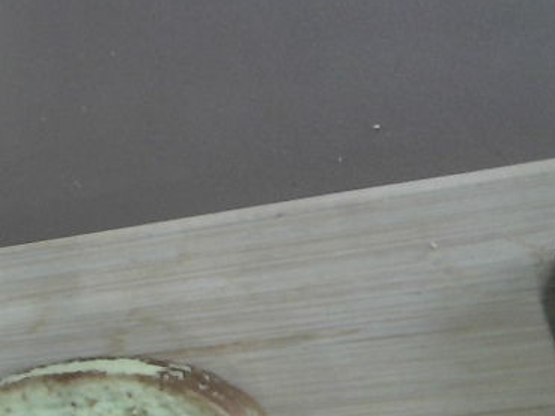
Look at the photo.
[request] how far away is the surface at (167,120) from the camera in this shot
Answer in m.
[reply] 0.227 metres
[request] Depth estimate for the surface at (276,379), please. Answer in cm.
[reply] 20.0 centimetres
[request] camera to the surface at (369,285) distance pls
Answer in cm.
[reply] 19.9 centimetres
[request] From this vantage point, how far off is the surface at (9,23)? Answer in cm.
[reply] 23.5 centimetres
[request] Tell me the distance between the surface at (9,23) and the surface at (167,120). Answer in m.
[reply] 0.070 metres
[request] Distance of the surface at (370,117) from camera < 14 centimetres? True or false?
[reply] False
